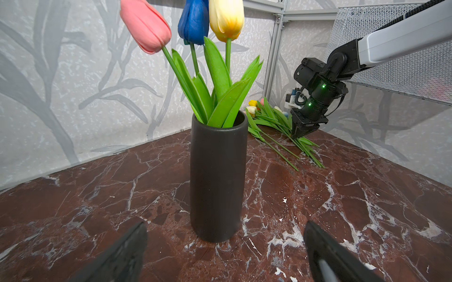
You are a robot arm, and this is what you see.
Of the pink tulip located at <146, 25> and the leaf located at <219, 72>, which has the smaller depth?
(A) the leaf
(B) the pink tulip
(B) the pink tulip

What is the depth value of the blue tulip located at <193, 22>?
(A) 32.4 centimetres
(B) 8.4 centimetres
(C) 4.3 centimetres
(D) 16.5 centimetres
(D) 16.5 centimetres

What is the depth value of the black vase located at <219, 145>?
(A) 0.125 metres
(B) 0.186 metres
(B) 0.186 metres

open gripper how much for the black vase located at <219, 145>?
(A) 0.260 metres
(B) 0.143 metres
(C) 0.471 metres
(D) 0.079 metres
(D) 0.079 metres

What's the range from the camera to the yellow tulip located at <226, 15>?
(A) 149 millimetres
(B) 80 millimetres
(A) 149 millimetres

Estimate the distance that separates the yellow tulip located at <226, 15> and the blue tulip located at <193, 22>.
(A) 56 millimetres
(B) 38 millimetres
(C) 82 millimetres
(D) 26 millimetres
(B) 38 millimetres

